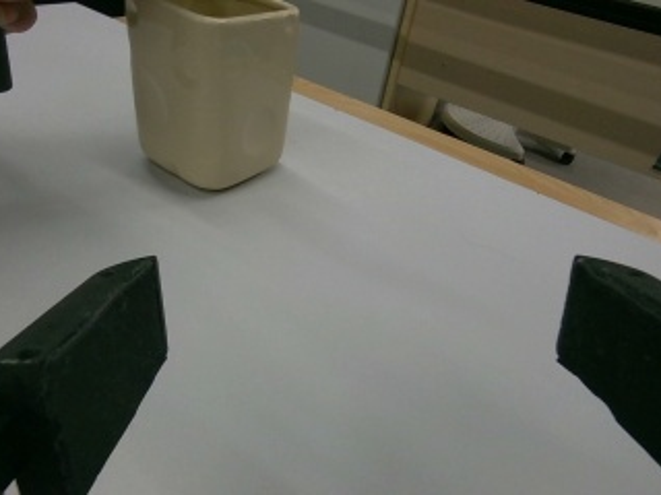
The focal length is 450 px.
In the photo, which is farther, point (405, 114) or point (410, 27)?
point (405, 114)

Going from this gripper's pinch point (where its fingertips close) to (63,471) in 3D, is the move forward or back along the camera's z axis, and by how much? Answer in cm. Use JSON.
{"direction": "back", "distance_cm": 5.3}

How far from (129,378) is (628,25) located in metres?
1.076

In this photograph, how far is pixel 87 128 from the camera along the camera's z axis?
33.0 centimetres

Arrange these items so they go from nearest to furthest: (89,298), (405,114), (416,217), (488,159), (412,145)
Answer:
(89,298)
(416,217)
(412,145)
(488,159)
(405,114)

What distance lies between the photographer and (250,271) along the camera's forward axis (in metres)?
0.242

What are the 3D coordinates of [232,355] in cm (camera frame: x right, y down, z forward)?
(-4.4, 4.8, 19.8)

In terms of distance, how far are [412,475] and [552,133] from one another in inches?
53.08

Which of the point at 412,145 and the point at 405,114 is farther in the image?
the point at 405,114

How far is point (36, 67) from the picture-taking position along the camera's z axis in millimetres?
400

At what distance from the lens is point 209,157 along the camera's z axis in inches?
10.62

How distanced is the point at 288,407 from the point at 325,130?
27.1 centimetres

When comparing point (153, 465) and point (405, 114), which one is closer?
point (153, 465)

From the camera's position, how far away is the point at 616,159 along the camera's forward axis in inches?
48.91

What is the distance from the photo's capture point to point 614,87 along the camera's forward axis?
1.159m

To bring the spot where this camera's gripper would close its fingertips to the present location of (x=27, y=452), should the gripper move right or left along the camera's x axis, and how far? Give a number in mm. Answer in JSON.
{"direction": "left", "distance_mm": 47}

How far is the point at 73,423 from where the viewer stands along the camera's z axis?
0.201 feet

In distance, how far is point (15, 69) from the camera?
0.390m

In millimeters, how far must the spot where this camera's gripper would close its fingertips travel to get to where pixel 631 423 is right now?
62

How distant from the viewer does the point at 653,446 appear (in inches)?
3.02

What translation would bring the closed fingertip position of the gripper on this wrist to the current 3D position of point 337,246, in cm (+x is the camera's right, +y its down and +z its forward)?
(-0.3, -0.7, 15.9)

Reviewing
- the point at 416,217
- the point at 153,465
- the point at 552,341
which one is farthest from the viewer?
the point at 416,217

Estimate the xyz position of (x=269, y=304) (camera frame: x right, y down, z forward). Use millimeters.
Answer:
(-31, 29, 226)

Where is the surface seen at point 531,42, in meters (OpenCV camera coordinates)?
(0.542, -0.554, 1.210)

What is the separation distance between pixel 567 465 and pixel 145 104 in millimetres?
291

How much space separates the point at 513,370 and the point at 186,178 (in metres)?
0.220

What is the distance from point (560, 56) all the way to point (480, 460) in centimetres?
129.2
